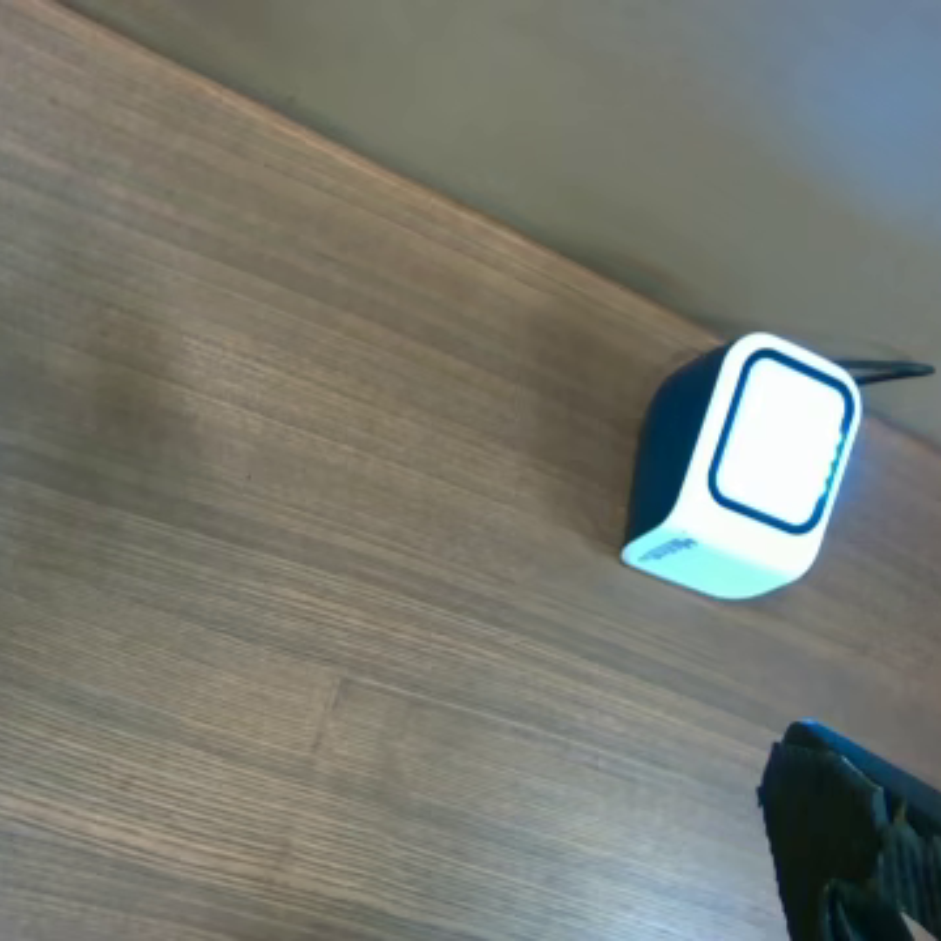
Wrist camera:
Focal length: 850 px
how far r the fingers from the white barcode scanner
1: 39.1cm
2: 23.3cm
1
